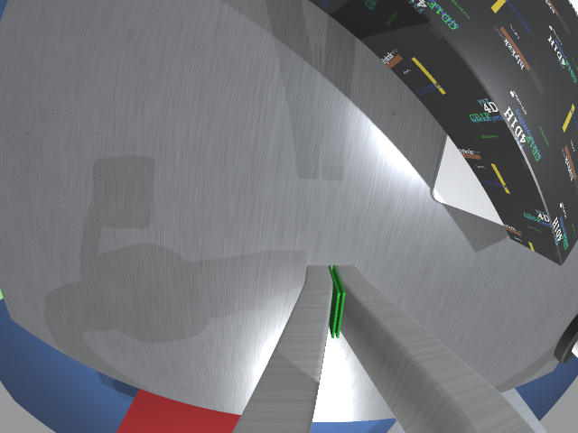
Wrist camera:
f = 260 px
What is the distance between the camera and the box at [492, 96], in inches?
3

From the camera's point of view, is the spot at [301, 110] or the spot at [177, 420] farther away?
spot at [177, 420]

The spot at [131, 327] closer than the spot at [508, 225]? Answer yes or no.
No.

how far is the spot at [177, 420] from the spot at [317, 187] in real life
I need it in inches.
48

How far back from the lens is the spot at [469, 132], in inches?
4

